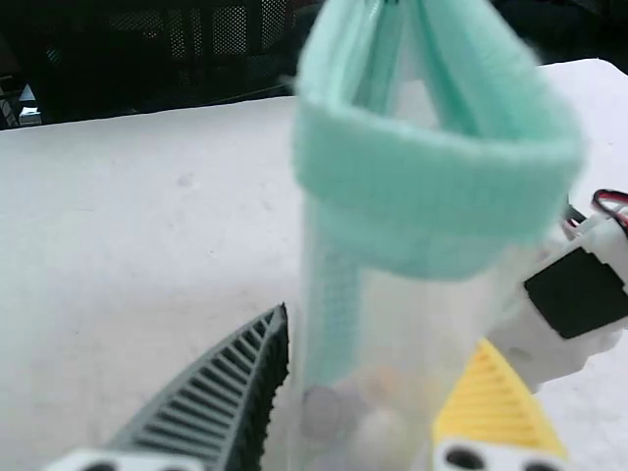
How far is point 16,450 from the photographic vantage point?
0.219 meters

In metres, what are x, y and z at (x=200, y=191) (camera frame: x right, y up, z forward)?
(-0.095, 0.036, 0.370)

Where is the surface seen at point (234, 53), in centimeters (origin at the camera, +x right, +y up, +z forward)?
(-9.8, 22.3, 54.4)

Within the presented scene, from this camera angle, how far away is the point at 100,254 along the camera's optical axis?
0.314 m

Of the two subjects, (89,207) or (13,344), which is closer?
(13,344)

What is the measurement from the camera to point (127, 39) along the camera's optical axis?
50.2cm

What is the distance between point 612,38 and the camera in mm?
1072

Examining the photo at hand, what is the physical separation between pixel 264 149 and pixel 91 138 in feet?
0.520

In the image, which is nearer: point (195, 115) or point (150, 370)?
point (150, 370)

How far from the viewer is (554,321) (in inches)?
6.22

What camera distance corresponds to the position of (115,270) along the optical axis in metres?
0.305

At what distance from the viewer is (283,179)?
389mm

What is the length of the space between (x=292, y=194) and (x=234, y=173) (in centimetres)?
5.8

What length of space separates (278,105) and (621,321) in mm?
398

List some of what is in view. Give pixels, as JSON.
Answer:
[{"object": "pouch", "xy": [422, 196]}]

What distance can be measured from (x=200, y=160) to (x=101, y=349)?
194mm

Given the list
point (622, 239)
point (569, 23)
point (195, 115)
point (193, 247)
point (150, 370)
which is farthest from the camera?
point (569, 23)

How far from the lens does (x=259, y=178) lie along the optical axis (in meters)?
0.388
